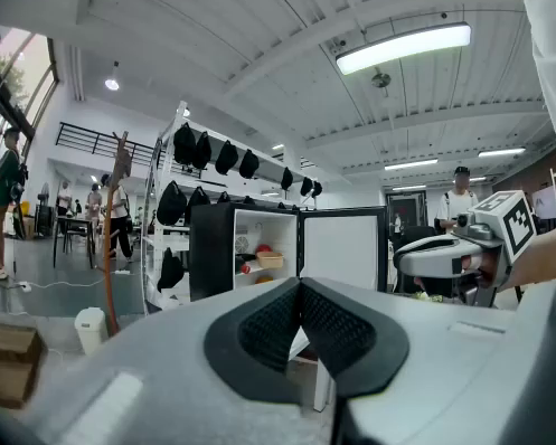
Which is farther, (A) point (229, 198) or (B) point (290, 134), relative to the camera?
(B) point (290, 134)

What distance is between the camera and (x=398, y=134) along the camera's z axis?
2.464m

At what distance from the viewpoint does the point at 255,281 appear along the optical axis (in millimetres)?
936

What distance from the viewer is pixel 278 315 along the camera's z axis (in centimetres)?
8.6

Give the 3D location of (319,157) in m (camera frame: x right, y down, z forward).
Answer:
(0.946, -1.511, 3.613)

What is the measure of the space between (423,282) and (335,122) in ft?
9.953

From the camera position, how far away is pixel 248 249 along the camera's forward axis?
2.958ft

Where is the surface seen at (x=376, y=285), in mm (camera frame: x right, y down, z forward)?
(380, 264, 595)

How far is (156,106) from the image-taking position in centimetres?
297.7

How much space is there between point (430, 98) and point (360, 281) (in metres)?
2.791

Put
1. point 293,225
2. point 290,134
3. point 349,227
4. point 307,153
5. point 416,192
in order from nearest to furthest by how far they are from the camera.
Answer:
point 349,227, point 293,225, point 290,134, point 307,153, point 416,192

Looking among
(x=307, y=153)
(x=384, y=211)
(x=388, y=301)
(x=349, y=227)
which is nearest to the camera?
(x=388, y=301)

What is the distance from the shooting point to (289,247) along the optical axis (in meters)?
0.889

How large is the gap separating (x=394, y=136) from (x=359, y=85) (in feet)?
4.777

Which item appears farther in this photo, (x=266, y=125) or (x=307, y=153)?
(x=307, y=153)

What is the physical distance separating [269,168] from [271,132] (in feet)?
3.203

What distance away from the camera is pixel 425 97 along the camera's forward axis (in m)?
1.431

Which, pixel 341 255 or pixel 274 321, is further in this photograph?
pixel 341 255

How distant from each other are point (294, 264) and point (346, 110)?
8.177ft

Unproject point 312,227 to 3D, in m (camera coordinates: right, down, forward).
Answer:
(0.164, 0.026, 0.792)

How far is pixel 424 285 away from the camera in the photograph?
18.9cm

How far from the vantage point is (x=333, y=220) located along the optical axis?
718mm

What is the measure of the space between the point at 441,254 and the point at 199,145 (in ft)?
4.292
